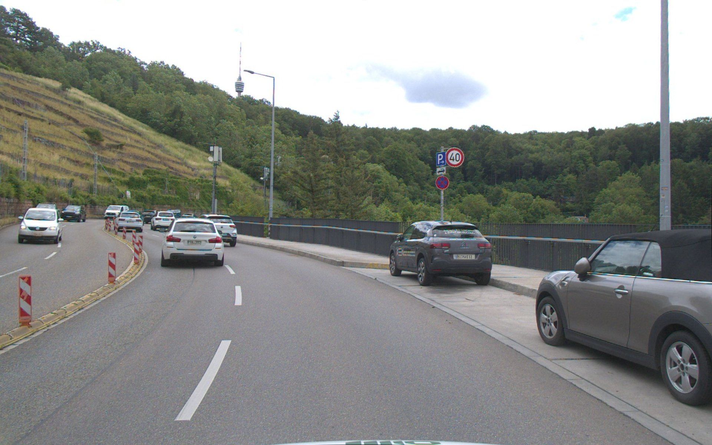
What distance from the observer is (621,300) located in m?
6.08

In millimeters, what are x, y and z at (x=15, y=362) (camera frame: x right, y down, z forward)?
(-3702, 1463, 6408)

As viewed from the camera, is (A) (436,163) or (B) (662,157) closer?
(B) (662,157)

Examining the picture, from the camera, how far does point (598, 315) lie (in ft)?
21.6

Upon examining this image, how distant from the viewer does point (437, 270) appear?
45.0ft

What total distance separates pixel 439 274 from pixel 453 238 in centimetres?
118

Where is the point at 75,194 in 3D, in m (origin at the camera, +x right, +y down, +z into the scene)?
(-36.08, -2.91, 75.50)

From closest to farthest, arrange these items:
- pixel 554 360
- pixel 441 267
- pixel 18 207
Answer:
1. pixel 554 360
2. pixel 441 267
3. pixel 18 207

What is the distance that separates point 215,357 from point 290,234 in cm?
2896

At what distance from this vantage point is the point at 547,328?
25.2 ft

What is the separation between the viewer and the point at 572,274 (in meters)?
7.25

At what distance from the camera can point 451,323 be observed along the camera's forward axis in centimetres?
886

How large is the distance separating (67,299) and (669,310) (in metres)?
10.1

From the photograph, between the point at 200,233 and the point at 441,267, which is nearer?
the point at 441,267

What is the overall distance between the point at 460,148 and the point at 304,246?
1193cm

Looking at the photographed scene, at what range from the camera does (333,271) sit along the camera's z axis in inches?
697

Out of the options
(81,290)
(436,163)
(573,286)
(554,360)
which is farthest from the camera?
(436,163)

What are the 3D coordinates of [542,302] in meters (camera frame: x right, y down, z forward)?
(2.38, 1.05, 7.88)

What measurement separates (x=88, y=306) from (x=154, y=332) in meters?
2.89

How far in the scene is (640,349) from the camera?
5834 millimetres

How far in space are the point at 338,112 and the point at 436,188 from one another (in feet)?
98.5

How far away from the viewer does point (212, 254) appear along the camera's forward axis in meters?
17.4

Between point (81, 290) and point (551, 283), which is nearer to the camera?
point (551, 283)
